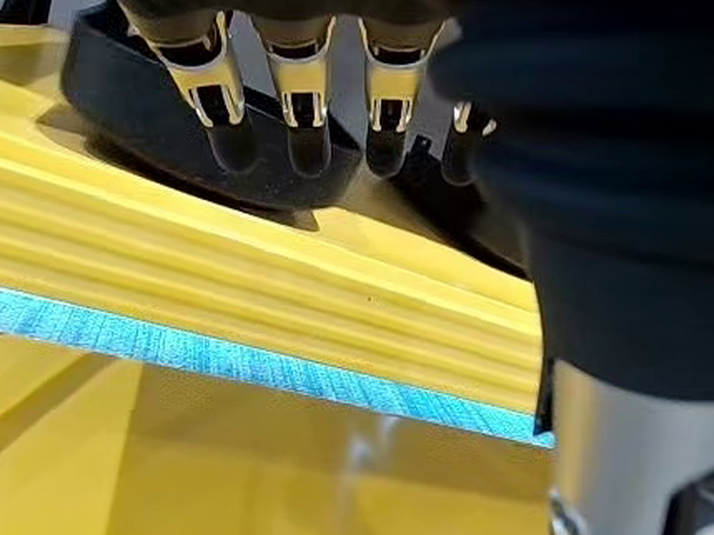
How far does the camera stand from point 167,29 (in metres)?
0.117

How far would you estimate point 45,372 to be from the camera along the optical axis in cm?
52.6

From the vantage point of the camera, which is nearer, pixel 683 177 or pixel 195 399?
pixel 683 177

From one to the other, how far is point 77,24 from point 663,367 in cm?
23.0

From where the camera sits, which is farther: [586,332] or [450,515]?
[450,515]

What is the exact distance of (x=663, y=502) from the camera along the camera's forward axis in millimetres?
71

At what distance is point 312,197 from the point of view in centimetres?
23.6

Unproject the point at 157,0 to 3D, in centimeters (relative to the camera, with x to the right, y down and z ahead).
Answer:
(-3.7, -4.8, 9.8)

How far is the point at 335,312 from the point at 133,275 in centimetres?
7.1

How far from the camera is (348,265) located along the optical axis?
19.2cm

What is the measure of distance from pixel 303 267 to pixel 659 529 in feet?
0.435

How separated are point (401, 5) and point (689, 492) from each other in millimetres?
85

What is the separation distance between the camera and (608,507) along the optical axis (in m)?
0.074

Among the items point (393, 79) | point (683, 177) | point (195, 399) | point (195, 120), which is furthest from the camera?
point (195, 399)

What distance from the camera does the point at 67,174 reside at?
0.570 ft

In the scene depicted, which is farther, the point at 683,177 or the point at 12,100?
the point at 12,100

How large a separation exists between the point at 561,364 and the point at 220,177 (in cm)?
16.3

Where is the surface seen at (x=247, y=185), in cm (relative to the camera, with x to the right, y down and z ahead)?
(-4.6, -3.3, 21.6)

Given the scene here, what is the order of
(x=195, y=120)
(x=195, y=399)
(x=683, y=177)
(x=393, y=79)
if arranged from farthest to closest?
(x=195, y=399), (x=195, y=120), (x=393, y=79), (x=683, y=177)

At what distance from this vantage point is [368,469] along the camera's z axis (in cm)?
64.7

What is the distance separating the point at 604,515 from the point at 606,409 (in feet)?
0.058

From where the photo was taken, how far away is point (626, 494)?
7.2 centimetres

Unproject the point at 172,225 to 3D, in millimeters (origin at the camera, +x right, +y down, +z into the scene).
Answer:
(-62, -14, 174)
